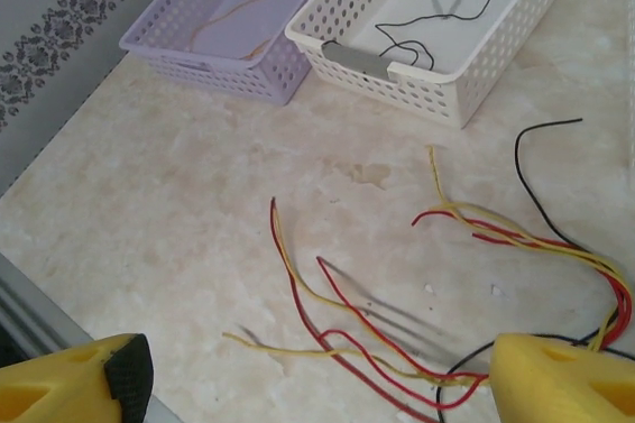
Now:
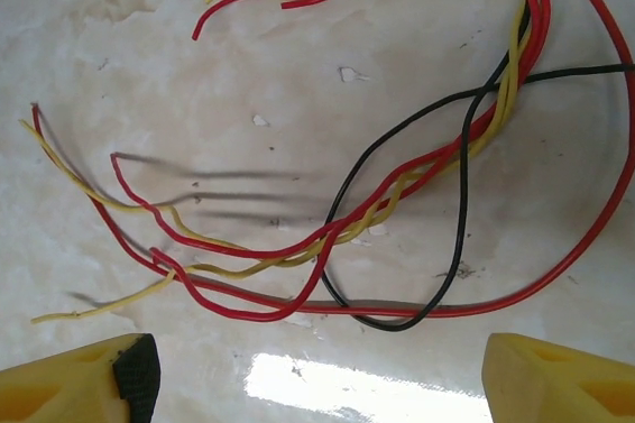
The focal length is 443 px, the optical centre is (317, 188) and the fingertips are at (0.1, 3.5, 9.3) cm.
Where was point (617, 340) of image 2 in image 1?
out of view
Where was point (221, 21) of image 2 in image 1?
[427, 220]
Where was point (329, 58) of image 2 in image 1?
[487, 276]
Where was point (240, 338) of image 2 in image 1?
[360, 415]
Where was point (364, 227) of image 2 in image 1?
[475, 383]
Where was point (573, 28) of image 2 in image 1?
out of view
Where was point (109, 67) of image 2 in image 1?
[338, 205]
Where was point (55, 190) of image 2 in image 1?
[262, 256]
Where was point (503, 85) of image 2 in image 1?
[590, 345]
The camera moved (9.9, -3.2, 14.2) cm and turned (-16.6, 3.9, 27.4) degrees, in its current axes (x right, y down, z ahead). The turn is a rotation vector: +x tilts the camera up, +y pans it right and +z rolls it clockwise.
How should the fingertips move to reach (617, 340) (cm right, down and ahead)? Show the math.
Match in image 1: out of view, so can't triangulate
Depth by eye ≈ 15.5 cm
Right of the camera = (x − centre x) × depth ÷ focal length = (617 − 317) × 15.5 ÷ 443 = 10.5 cm
Down from the camera = (y − centre y) × depth ÷ focal length = (340 − 188) × 15.5 ÷ 443 = 5.3 cm
Offset = (right, down, depth) − fingertips = (10.5, 5.3, 15.5) − (0.1, 3.5, 9.3) = (10.4, 1.8, 6.2) cm
Would closing now pinch that exact spot? no
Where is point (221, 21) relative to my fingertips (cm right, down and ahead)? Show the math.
Match in image 1: (427, 220)
Lens distortion: small
With the camera's turn undone = (427, 220) rotated by (16.6, -3.9, -27.4) degrees = (371, 46)
Disparity in x = 371 − 221 = 150 px
Pixels from centre = 371 − 317 = 54 px
Depth = (focal length × move right − pixels from centre × move ahead) ÷ disparity = (443 × 9.9 − 54 × 14.2) ÷ 150 = (4385.7 − 766.8) ÷ 150 = 3618.9 ÷ 150 = 24.1 cm
Right of the camera = (x − centre x) × depth ÷ focal length = (221 − 317) × 24.1 ÷ 443 = -5.2 cm
Down from the camera = (y − centre y) × depth ÷ focal length = (21 − 188) × 24.1 ÷ 443 = -9.1 cm
Offset = (right, down, depth) − fingertips = (-5.2, -9.1, 24.1) − (0.1, 3.5, 9.3) = (-5.3, -12.6, 14.8) cm
Would closing now pinch that exact spot? no
